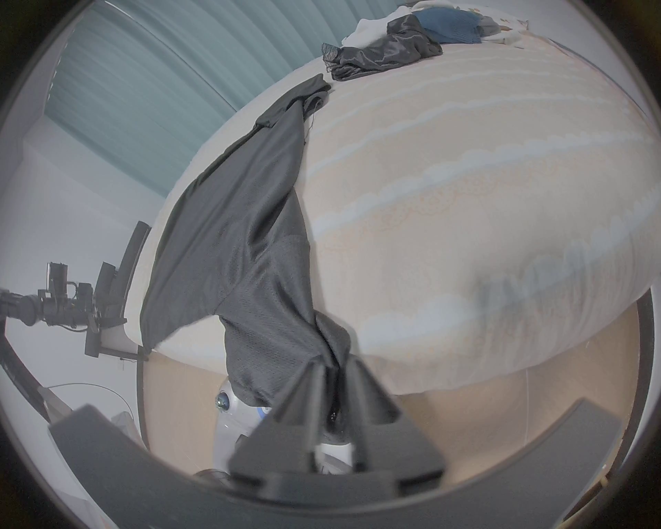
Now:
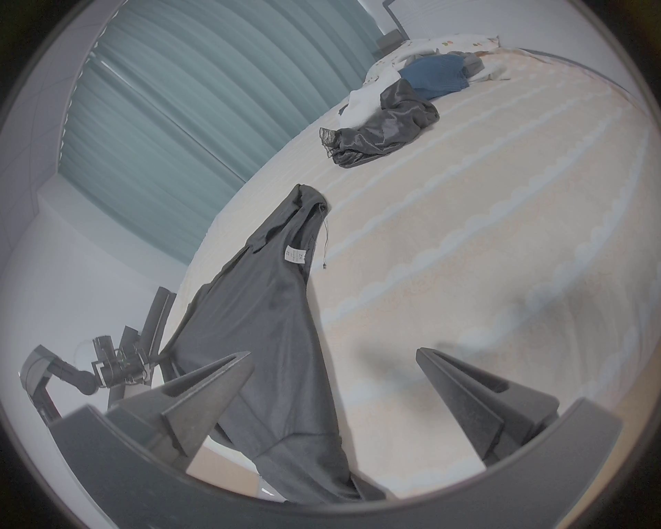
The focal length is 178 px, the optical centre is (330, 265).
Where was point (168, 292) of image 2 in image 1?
[146, 226]
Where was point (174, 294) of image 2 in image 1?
[150, 228]
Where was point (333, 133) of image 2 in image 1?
[335, 50]
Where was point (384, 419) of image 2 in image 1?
[341, 249]
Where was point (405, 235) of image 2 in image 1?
[385, 111]
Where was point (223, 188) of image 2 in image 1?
[215, 119]
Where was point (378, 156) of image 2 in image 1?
[376, 71]
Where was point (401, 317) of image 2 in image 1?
[370, 159]
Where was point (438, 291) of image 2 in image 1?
[410, 140]
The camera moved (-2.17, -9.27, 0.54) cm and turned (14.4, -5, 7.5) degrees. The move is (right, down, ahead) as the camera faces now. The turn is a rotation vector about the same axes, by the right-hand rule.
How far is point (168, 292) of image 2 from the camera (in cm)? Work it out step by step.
Match in image 1: (146, 226)
Lens distortion: too large to triangulate
Depth by eye ≈ 180.8 cm
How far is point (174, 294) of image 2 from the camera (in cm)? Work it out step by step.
Match in image 1: (150, 228)
Lens distortion: too large to triangulate
Depth by eye ≈ 185.4 cm
